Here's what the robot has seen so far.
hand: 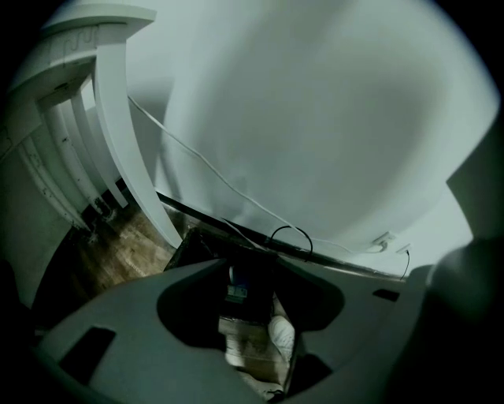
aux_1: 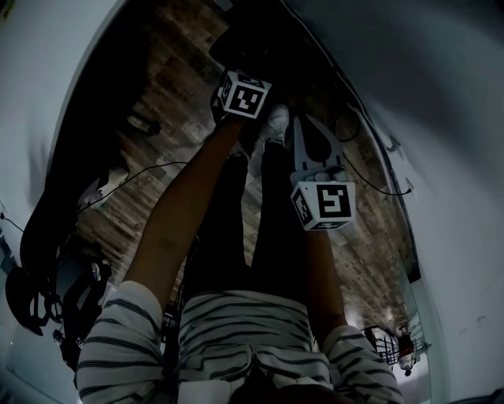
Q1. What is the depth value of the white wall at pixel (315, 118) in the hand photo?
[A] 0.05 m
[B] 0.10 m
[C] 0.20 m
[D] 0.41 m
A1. [C] 0.20 m

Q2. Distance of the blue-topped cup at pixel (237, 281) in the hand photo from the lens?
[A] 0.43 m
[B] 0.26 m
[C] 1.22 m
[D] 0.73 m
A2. [A] 0.43 m

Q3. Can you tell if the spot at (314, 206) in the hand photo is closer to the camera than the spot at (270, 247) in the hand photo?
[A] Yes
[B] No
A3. [A] Yes

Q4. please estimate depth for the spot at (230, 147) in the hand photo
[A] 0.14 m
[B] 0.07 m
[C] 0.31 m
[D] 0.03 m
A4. [C] 0.31 m

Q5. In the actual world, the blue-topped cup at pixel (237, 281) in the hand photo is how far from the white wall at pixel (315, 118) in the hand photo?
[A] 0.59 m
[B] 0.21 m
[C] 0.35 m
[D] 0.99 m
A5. [A] 0.59 m

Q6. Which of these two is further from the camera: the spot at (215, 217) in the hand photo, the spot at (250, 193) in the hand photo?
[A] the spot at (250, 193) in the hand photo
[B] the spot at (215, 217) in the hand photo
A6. [B] the spot at (215, 217) in the hand photo

